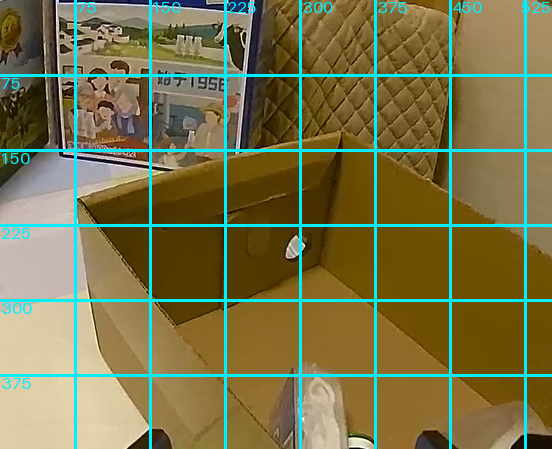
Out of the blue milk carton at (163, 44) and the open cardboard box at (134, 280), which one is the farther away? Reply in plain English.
The blue milk carton is more distant.

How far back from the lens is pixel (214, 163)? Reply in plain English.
35.4 cm.

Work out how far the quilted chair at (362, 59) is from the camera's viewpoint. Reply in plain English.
That's 73.8 cm.

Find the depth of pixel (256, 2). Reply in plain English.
I'd say 49.5 cm.

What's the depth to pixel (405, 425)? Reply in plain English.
Looks like 34.9 cm.

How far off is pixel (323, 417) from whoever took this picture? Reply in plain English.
It's about 28.6 cm away.

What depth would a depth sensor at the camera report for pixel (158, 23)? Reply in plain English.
51.8 cm from the camera.

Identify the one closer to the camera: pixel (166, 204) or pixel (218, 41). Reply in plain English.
Pixel (166, 204) is in front.

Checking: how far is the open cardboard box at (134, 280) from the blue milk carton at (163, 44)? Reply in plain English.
That's roughly 35.1 cm.

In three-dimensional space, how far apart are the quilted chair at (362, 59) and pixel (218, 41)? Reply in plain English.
approx 28.3 cm

